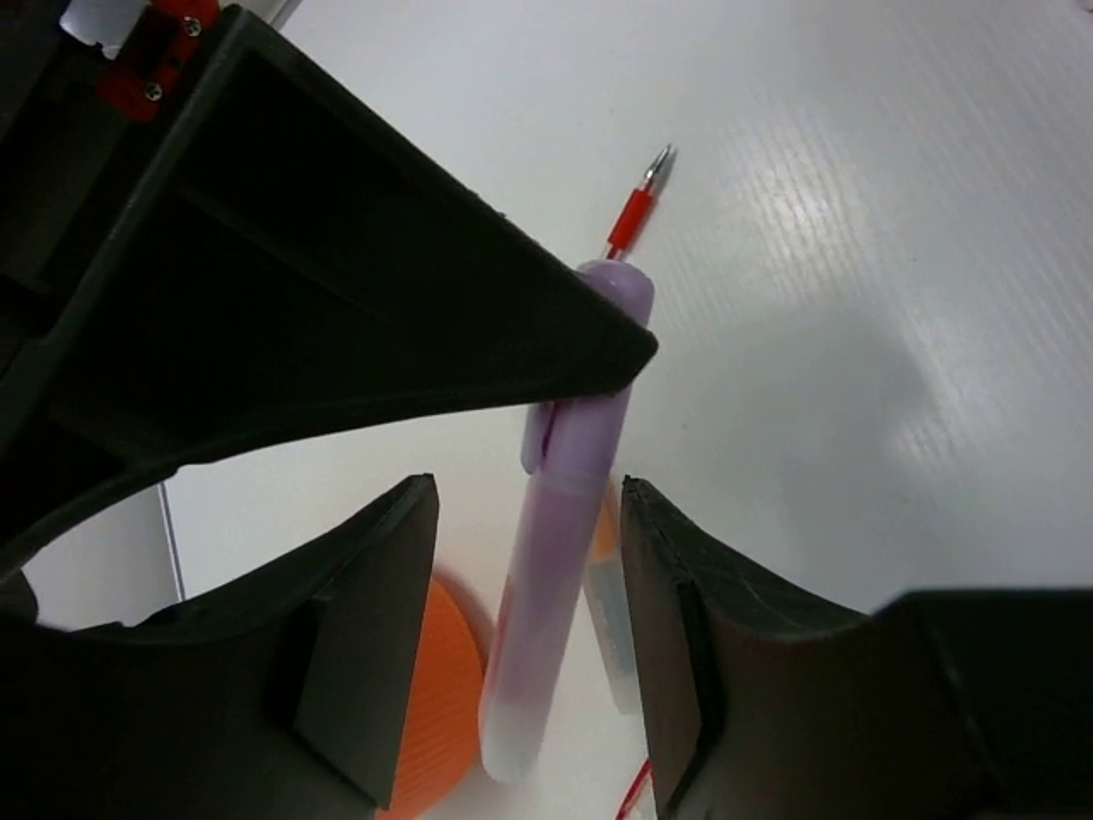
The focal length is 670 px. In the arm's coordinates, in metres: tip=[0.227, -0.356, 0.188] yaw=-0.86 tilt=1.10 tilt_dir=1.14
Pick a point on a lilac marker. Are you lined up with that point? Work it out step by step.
Lilac marker: pixel (571, 436)
Spot straight below the gripper: (798, 474)
Error right in the image ≈ 0.022 m (as if seen from straight overhead; perspective puts the point's pixel left of the landing spot)
Error up in the image ≈ 0.012 m
Image right, in the arm's axes = (cos(yaw), sin(yaw)) = (cos(-0.86), sin(-0.86)) = (0.652, -0.758)
Image up, in the arm's axes = (-sin(yaw), cos(yaw)) = (0.758, 0.652)
Move = error right × image right + error up × image up = 0.022 × (0.652, -0.758) + 0.012 × (0.758, 0.652) = (0.023, -0.009) m
New position = tip + move = (0.227, -0.356) + (0.023, -0.009) = (0.250, -0.365) m
Length of the move = √(0.023² + (-0.009)²) = 0.025 m
Lined up (within 0.02 m)? 0.025 ≥ 0.02, so no
